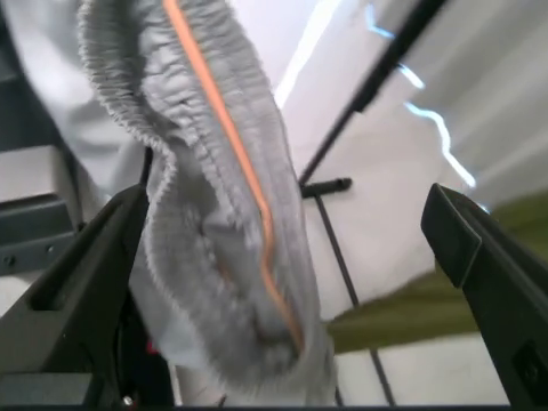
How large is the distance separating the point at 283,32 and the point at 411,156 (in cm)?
68.9

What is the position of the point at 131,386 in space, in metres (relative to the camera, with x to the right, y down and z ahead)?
(-0.269, 0.342, 0.679)

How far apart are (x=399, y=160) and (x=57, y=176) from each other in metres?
1.218

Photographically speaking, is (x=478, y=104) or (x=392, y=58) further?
(x=478, y=104)

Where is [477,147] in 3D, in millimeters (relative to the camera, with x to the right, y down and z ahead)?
(700, -198, 1282)

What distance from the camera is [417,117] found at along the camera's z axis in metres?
1.445

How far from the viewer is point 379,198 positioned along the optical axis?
4.165 ft

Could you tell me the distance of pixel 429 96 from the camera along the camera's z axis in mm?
1390

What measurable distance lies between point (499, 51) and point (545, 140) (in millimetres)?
315

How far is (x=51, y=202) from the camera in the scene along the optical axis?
0.325m

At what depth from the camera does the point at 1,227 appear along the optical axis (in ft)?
1.043

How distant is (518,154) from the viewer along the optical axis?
1122mm

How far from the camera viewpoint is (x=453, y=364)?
1101 millimetres

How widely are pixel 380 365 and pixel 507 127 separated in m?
0.823

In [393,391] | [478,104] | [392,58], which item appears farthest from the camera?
[478,104]

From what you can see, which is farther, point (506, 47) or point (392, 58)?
point (506, 47)

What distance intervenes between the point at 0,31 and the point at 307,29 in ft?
4.304

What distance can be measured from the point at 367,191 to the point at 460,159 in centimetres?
39.1

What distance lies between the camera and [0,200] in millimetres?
309

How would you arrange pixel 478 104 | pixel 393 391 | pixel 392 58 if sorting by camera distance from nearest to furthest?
pixel 392 58
pixel 393 391
pixel 478 104

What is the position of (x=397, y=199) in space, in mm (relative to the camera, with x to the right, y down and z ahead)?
(427, -22, 1284)

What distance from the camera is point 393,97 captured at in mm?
1453

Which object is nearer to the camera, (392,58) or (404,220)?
(392,58)
